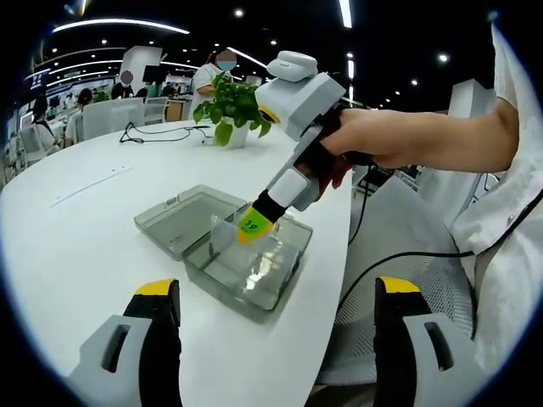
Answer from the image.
**For this image, determine the depth of the surface at (127, 209). (Unit: m) Answer in JSON.**
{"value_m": 0.251}

**What depth does the camera see the surface at (232, 126) at? (Unit: m) Answer in JSON.**
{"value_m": 0.611}

**Roughly how far is the surface at (259, 231) from the surface at (223, 313) in the actual scene? (Unit: m) Answer in JSON.**
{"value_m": 0.108}

**Next: the surface at (223, 313) or the surface at (376, 114), which is closer to the camera? Answer in JSON.**
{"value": "surface at (376, 114)"}

**Between the surface at (259, 231) and the surface at (306, 106), which is at greater depth? Answer in JSON.**
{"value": "surface at (259, 231)"}

